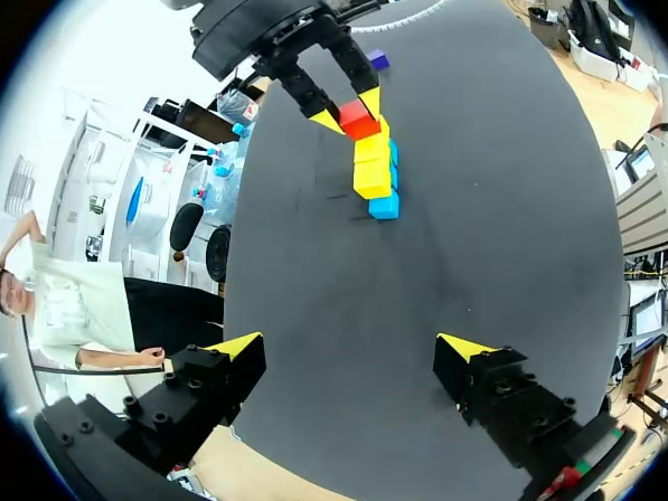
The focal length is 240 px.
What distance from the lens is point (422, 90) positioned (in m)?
0.298

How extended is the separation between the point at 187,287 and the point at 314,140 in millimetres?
1001

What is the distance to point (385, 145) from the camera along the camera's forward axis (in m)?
0.235

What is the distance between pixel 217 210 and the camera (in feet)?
4.162

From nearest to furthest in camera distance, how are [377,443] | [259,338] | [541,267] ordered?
[259,338], [541,267], [377,443]

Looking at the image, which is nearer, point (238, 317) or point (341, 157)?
point (341, 157)

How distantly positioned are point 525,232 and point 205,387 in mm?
310

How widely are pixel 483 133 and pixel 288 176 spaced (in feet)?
1.088

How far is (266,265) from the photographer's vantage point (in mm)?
401

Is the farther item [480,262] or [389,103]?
[389,103]

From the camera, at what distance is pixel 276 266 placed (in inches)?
15.27

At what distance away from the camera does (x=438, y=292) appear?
254mm

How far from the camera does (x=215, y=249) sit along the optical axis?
118.8 cm

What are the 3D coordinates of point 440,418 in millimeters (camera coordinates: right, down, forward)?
(131, 214, 219)

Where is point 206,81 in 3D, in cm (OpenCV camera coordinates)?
(-131.7, -169.4, 165.1)

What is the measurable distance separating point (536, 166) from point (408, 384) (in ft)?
1.069

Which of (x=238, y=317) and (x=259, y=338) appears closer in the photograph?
(x=259, y=338)

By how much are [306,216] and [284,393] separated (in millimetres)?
301

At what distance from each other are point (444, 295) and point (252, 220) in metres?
0.364

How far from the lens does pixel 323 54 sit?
444 millimetres

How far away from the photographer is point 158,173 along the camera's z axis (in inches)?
53.58

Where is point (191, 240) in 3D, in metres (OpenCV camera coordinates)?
(-0.903, -0.060, 1.300)

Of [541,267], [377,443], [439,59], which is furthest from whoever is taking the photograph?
[439,59]
